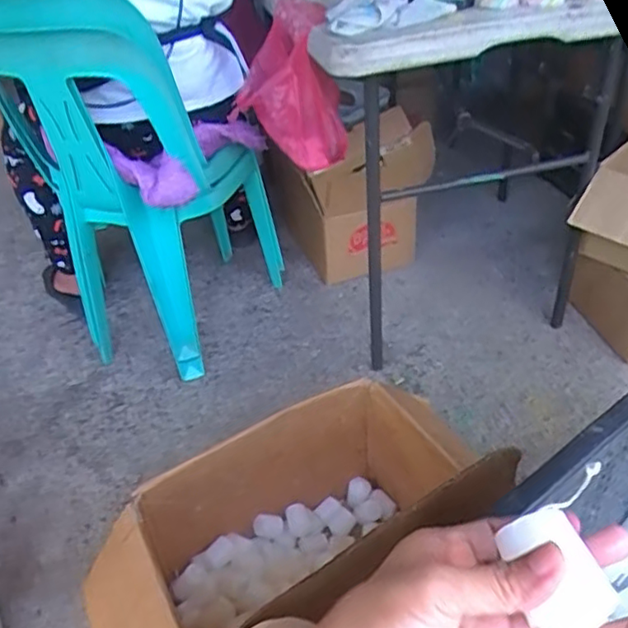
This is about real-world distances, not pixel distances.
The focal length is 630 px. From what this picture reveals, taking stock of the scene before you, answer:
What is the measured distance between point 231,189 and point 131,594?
821 mm

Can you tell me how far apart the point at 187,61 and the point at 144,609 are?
0.919 meters

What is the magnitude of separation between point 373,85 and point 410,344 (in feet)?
2.088

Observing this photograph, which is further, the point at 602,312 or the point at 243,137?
the point at 602,312

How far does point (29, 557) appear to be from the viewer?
1150mm

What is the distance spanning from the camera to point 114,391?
4.768 ft

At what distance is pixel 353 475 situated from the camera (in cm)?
108.5

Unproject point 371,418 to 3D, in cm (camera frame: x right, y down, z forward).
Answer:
(9.2, 16.7, 101.0)

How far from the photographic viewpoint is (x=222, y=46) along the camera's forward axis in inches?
46.66

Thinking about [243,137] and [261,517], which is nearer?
[261,517]

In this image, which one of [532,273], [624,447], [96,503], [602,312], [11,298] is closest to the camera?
[624,447]

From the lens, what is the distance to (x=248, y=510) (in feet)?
3.372

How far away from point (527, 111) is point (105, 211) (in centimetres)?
119.5

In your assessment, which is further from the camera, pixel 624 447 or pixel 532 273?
pixel 532 273

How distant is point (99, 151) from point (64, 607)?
82.4 centimetres

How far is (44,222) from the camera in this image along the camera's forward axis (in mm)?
1622

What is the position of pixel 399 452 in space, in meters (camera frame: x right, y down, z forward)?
(0.138, 0.223, 1.019)

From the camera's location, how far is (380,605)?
0.264 meters

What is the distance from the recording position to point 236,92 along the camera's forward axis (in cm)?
121.3

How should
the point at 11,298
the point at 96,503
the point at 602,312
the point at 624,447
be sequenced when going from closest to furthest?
the point at 624,447 → the point at 96,503 → the point at 602,312 → the point at 11,298

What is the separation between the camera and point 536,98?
1.738m

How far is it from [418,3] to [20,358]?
51.36 inches

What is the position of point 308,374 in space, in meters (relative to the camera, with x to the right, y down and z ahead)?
(-0.012, 0.139, 1.438)
